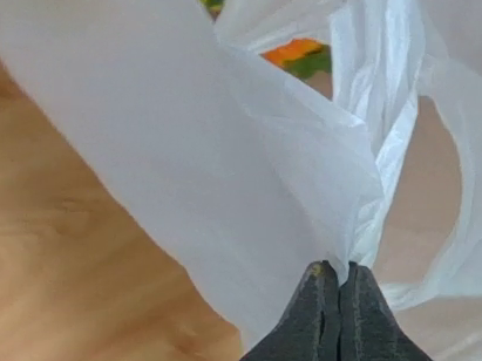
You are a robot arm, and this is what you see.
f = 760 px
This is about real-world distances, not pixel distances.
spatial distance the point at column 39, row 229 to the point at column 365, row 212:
31 centimeters
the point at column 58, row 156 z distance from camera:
43 centimeters
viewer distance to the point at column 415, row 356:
10 centimeters
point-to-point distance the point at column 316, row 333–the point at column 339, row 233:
5 centimeters
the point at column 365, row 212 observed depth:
15 centimeters
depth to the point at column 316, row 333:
11 centimeters
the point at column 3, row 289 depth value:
42 centimeters
